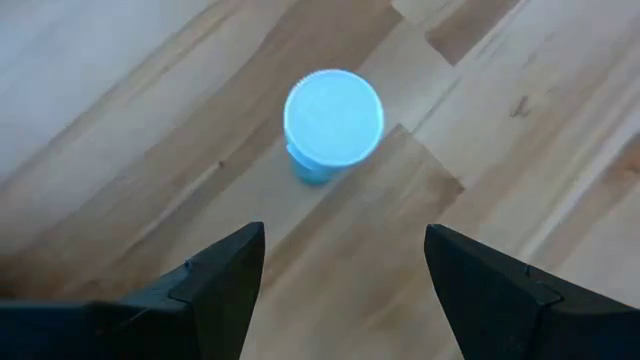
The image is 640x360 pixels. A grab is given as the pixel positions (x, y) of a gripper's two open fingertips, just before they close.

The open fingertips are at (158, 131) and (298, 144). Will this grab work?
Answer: No

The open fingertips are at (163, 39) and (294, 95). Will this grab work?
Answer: No

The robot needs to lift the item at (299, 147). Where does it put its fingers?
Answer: [[257, 112], [382, 174]]

